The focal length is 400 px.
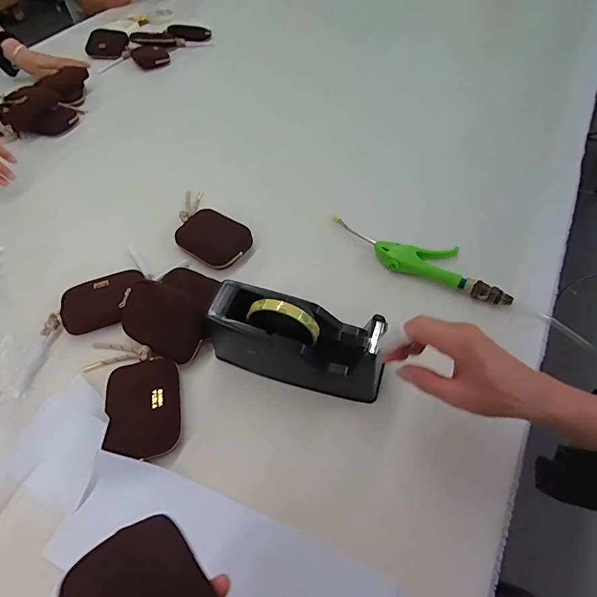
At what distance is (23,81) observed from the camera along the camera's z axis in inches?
39.05

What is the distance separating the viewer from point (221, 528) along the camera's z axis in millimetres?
395

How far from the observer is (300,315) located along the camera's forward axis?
0.415 metres

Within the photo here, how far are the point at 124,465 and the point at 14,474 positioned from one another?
0.124 metres

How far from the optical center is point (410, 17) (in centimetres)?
109.6

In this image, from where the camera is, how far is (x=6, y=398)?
1.566ft

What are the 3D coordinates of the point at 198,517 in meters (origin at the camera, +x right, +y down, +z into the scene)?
(-0.100, 0.220, 0.398)

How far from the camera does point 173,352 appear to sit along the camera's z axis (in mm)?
496

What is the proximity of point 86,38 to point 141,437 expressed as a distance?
1102 millimetres

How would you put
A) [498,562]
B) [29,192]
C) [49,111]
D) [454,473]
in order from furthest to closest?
[49,111] > [29,192] > [454,473] > [498,562]

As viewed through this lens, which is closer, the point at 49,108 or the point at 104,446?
the point at 104,446

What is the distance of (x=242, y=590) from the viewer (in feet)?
1.211

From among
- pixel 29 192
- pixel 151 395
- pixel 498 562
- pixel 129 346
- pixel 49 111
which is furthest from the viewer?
pixel 49 111

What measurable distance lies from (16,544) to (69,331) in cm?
24.6

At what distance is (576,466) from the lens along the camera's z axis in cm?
34.1

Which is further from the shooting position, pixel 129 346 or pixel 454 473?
pixel 129 346

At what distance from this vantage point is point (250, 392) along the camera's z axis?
0.474 m

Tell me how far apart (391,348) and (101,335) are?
0.391 m

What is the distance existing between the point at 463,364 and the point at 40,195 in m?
0.720

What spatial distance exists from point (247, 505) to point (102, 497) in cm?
14.5

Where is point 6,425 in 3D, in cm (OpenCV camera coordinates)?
(-33.4, 14.5, 45.4)

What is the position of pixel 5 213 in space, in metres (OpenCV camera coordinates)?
(-0.497, -0.143, 0.673)

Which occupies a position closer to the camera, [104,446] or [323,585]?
[323,585]
